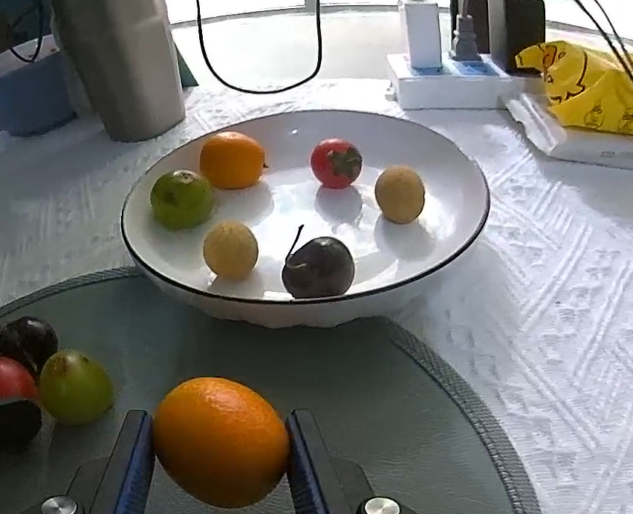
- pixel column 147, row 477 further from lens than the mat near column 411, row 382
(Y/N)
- N
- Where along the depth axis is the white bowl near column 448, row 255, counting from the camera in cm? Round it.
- approximately 17 cm
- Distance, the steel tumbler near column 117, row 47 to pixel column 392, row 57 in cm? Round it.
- approximately 23 cm
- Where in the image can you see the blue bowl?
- column 17, row 96
